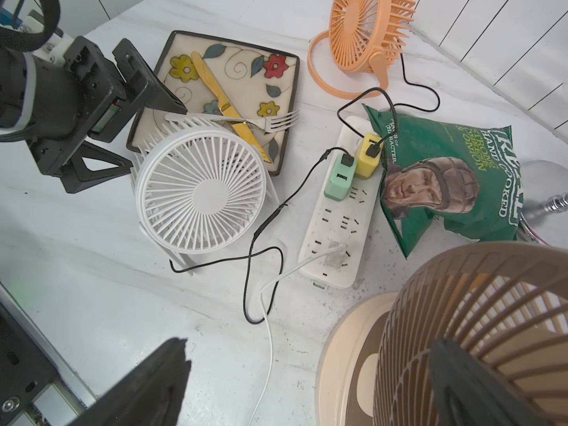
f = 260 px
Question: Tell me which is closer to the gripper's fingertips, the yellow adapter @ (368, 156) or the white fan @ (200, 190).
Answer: The white fan

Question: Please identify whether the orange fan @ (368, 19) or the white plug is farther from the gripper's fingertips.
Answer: The orange fan

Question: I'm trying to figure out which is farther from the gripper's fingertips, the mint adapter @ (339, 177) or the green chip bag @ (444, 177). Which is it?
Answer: The green chip bag

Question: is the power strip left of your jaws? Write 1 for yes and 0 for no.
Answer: 0

